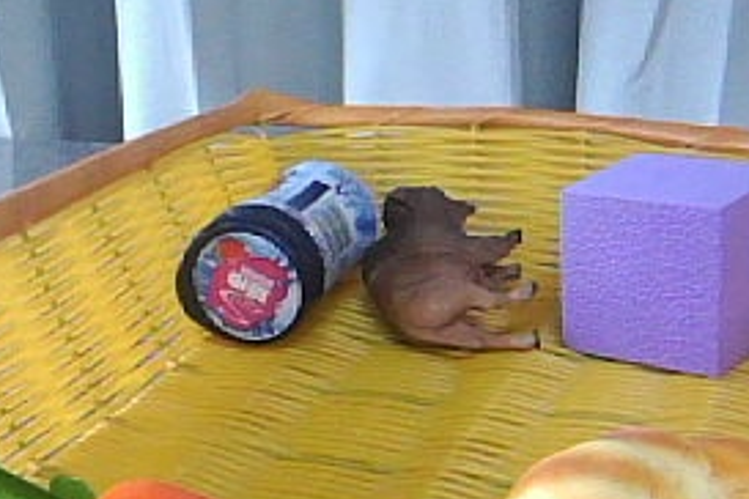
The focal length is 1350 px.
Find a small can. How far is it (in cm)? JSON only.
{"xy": [281, 245], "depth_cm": 46.3}
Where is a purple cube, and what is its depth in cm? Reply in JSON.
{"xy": [670, 242], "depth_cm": 44.9}
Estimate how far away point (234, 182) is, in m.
0.550
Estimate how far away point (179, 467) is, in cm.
40.1
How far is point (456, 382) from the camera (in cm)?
46.1
